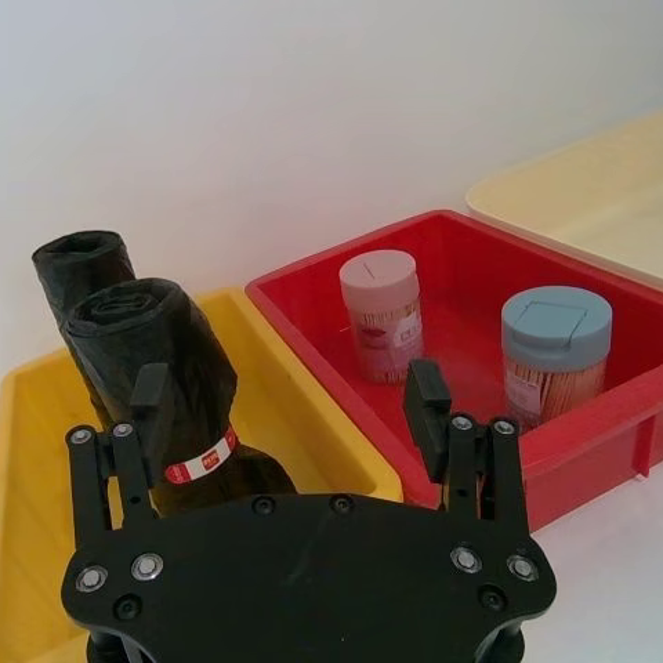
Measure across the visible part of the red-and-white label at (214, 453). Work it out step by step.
True size ~ 3.5 cm
Edges: (170, 481), (238, 438)
Size in pixels = sqrt((238 - 170)**2 + (481 - 438)**2) = 80 px
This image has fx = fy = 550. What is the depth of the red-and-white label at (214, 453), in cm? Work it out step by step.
Distance from the camera = focal length * true size / size in pixels = 550 * 3.5 / 80 = 24.1 cm
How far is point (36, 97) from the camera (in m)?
0.359
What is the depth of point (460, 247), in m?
0.440
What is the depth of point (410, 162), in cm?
50.5
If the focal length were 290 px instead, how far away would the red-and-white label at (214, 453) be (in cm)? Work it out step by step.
Distance from the camera = focal length * true size / size in pixels = 290 * 3.5 / 80 = 12.7 cm
